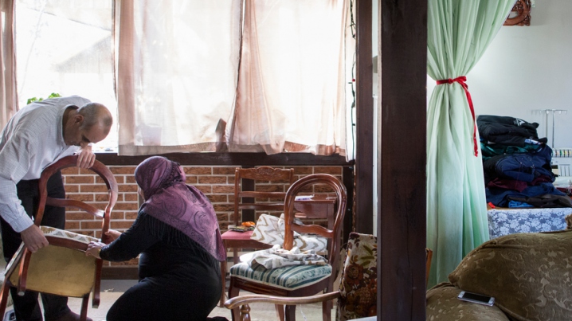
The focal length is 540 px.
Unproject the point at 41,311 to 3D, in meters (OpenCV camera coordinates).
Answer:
(-1.60, 0.99, 3.55)

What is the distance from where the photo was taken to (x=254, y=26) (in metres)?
4.37

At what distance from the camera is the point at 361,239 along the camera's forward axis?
2208 millimetres

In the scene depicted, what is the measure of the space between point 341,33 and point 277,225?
1692 mm

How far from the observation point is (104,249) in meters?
2.76

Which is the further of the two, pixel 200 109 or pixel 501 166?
pixel 200 109

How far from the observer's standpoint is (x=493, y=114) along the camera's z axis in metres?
4.45

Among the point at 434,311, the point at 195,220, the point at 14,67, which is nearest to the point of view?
the point at 434,311

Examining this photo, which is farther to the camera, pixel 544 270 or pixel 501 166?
pixel 501 166

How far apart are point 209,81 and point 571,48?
2.98 m

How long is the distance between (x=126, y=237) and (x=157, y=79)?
2026mm

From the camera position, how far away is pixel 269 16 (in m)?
4.41

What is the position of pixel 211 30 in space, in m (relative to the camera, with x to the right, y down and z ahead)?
(-0.60, -1.04, 4.40)

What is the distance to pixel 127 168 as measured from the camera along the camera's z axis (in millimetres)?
4553

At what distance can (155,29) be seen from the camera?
4.38 m

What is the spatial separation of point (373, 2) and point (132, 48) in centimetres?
192

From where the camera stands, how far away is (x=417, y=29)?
5.16 feet

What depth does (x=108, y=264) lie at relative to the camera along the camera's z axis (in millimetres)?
4557

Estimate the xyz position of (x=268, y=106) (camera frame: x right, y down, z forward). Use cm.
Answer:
(-15, -44, 441)

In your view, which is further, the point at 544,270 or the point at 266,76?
the point at 266,76

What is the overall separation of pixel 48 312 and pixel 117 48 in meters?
2.11

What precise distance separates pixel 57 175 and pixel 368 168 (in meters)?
1.95

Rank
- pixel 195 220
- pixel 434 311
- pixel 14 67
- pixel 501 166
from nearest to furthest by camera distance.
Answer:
1. pixel 434 311
2. pixel 195 220
3. pixel 501 166
4. pixel 14 67
